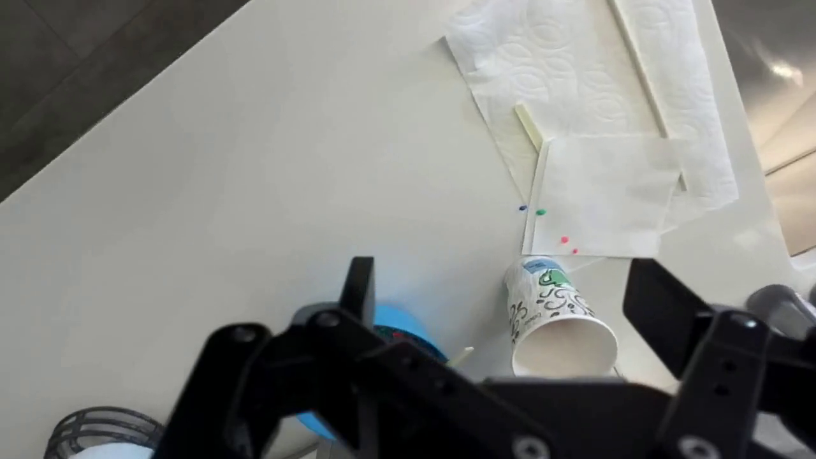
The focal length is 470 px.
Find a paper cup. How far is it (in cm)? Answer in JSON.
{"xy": [565, 343], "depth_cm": 41.7}
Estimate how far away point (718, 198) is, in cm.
43.7
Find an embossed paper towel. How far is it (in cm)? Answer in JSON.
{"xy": [545, 56], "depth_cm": 37.9}
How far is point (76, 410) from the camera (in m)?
0.576
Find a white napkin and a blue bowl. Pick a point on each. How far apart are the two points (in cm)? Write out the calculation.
White napkin: at (607, 177), depth ≈ 42.7 cm
Blue bowl: at (392, 317), depth ≈ 46.3 cm
Offset across the image ≈ 24.0 cm
Depth offset = 46.3 - 42.7 = 3.6 cm
Distance = √(offset across the image² + depth offset²) = √(24.0² + 3.6²) = 24.3 cm
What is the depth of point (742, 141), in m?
0.413
